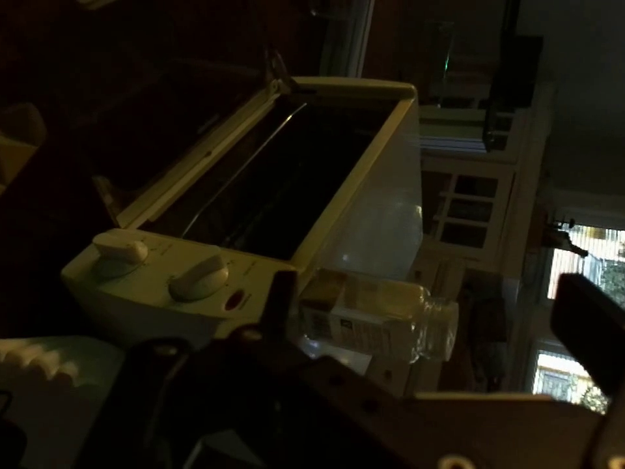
- Is the surface at x=27, y=136 further away from the camera than the surface at x=580, y=125?
[1] No
[2] Yes
- 1
- Given the surface at x=374, y=322 and the surface at x=560, y=374, return the one closer to the camera.
[1] the surface at x=374, y=322
[2] the surface at x=560, y=374
- 1
- Guess how far the surface at x=428, y=116 is from the lens.
[1] 34.5 cm
[2] 65.9 cm
- 2
- distance camera the surface at x=513, y=189
[1] 695.0 cm
[2] 212.4 cm
[3] 384.2 cm
- 2
- Estimate how far from the lens the surface at x=130, y=198 is.
[1] 27.1 cm
[2] 63.5 cm
[3] 41.5 cm
[4] 97.3 cm
- 3
